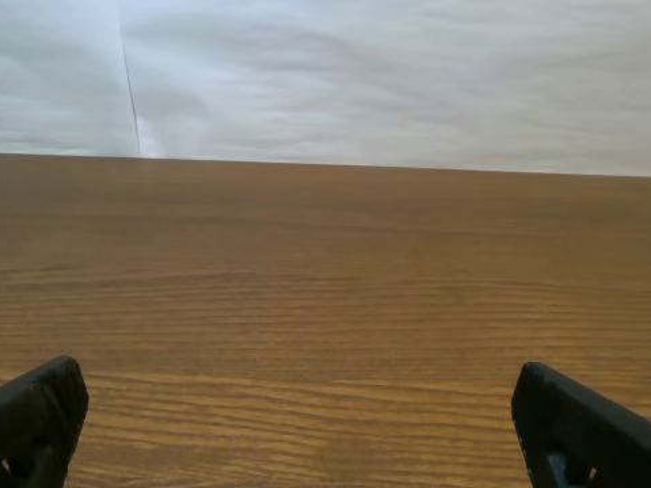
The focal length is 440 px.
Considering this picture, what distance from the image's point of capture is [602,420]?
0.07m

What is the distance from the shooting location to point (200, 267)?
1.336 ft

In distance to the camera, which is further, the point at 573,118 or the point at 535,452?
the point at 573,118

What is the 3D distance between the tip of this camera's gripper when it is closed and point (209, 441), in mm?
199

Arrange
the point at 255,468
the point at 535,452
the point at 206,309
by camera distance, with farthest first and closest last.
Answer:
the point at 206,309, the point at 255,468, the point at 535,452

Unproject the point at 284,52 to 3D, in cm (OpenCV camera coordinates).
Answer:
(-5.1, -23.6, 54.3)

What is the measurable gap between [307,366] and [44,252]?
11.26 inches

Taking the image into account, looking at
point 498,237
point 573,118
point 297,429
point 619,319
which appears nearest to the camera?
point 297,429

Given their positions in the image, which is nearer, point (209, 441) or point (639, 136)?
point (209, 441)

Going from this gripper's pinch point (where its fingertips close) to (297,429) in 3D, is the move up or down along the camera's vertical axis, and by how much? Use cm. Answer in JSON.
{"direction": "down", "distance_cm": 8.6}

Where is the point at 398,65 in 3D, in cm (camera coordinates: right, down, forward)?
(8.9, -22.2, 55.7)

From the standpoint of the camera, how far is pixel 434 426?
0.28 metres

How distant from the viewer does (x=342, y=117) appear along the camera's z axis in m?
0.59

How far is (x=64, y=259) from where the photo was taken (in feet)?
1.33

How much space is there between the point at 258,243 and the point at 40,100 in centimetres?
38.3

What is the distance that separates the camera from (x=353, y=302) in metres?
0.38

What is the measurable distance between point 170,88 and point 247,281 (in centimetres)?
31.7

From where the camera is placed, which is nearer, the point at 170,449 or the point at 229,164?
the point at 170,449

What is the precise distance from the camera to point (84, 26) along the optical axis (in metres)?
0.52

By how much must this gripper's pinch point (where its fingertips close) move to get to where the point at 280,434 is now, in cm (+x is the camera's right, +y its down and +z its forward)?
(-2.3, 8.8, 17.4)

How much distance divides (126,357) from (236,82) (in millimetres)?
383

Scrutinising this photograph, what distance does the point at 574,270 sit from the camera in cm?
44.8

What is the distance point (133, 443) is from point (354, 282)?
0.729 feet

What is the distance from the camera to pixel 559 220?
53.3 cm

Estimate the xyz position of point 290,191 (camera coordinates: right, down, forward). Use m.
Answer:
(-0.044, -0.065, 0.550)

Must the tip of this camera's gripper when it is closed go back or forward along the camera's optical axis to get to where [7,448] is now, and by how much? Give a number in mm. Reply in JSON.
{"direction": "back", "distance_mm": 27}

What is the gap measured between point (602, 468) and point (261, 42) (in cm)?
55.6
